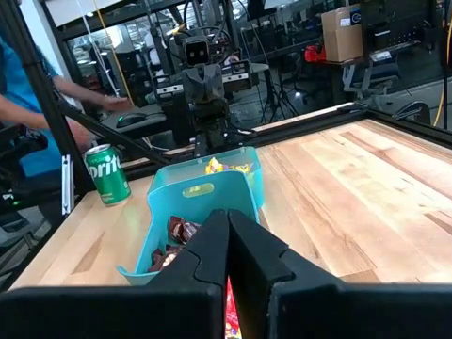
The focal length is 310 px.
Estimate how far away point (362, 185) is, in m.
0.462
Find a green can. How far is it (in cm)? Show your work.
Location: (102, 159)
Endpoints: (97, 146), (117, 201)
Size in pixels = sqrt((117 - 97)^2 + (201 - 146)^2) = 59 px
Real size ≈ 12.4 cm
Distance from the camera = focal length * real size / size in pixels = 310 * 12.4 / 59 = 65.2 cm
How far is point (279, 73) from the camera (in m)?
3.548
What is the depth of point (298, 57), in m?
3.442
